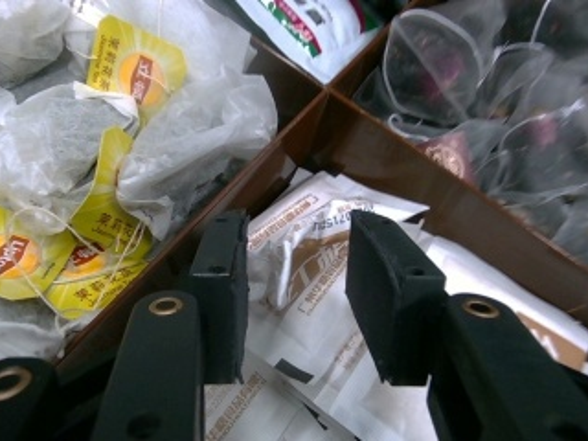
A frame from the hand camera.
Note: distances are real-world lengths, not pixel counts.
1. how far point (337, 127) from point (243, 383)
83 mm
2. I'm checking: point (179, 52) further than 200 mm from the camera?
no
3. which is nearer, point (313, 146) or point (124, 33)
point (124, 33)
